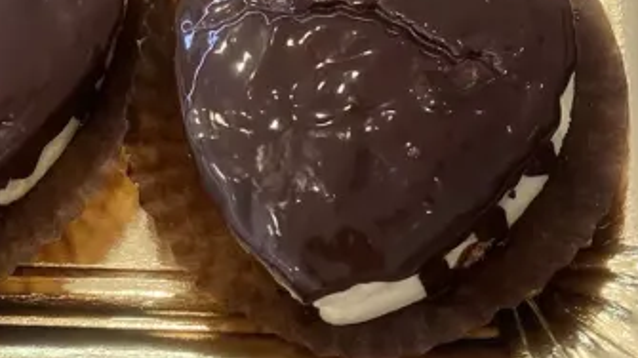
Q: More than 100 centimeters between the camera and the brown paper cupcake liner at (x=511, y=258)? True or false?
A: False.
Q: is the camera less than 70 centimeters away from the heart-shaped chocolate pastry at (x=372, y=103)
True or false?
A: True.
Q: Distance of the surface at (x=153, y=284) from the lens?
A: Close to 43.2 centimeters.
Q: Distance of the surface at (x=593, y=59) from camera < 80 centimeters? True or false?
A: True.
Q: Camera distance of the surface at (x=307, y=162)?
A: The surface at (x=307, y=162) sits about 39.6 centimeters away.
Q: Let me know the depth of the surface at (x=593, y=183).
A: 41.7 centimeters or so.
